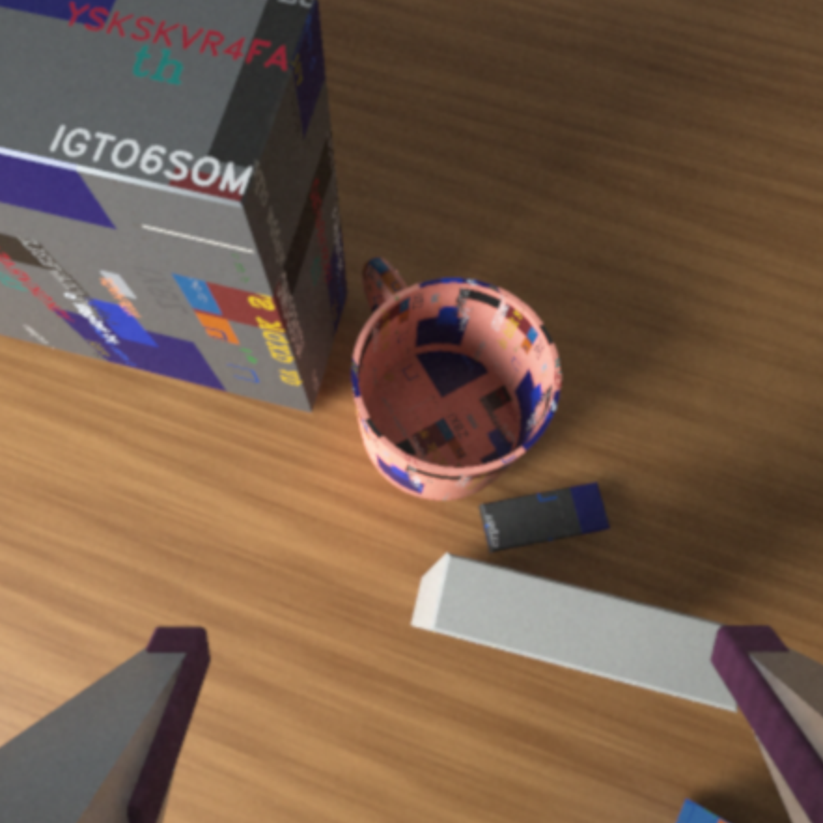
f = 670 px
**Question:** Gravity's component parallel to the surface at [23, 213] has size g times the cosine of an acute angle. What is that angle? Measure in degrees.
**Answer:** 0

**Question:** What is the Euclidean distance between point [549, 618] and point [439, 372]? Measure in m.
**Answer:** 0.156

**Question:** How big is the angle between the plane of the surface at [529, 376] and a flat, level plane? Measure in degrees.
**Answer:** 88

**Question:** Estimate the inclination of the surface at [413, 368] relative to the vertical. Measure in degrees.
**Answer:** 89

